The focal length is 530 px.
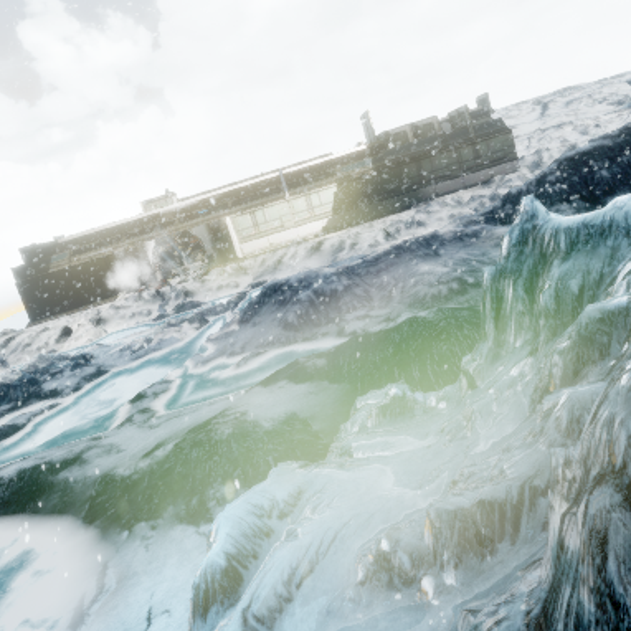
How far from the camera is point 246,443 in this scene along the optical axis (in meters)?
9.18

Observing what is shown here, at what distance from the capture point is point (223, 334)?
18.8 meters

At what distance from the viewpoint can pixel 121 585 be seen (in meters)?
7.40

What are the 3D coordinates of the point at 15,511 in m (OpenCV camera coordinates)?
(-5.89, 3.80, 10.46)

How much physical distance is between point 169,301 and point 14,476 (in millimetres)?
18014

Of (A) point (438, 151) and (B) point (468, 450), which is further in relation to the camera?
(A) point (438, 151)

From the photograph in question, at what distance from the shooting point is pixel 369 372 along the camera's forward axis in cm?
1053

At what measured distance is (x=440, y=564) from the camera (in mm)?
4483

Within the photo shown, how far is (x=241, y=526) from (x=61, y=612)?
3.07 m

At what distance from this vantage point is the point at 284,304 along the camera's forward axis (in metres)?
17.8

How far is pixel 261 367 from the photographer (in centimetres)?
1516

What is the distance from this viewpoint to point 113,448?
37.4ft

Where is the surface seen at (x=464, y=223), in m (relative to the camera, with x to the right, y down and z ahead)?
(5.98, -3.75, 21.23)

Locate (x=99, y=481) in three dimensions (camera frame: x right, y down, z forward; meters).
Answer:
(-4.10, 3.11, 10.13)

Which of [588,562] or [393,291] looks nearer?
[588,562]

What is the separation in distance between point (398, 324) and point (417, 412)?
12.6ft

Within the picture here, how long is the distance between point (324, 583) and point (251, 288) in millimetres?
22461

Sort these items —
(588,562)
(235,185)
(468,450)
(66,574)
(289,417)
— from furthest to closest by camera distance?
(235,185) → (289,417) → (66,574) → (468,450) → (588,562)

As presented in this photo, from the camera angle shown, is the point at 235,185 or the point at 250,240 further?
the point at 235,185

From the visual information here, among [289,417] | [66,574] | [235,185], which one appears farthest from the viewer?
[235,185]

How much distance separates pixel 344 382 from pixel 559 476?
307 inches

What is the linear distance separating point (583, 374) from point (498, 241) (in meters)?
14.6

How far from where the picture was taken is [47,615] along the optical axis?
7.48 metres
